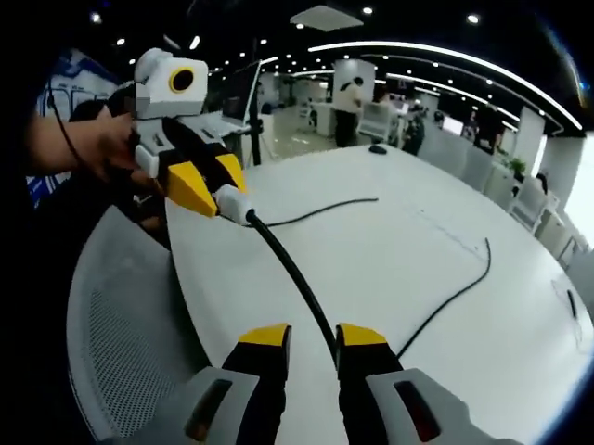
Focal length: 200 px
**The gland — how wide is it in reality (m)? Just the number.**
0.019

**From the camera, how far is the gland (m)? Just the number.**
0.122

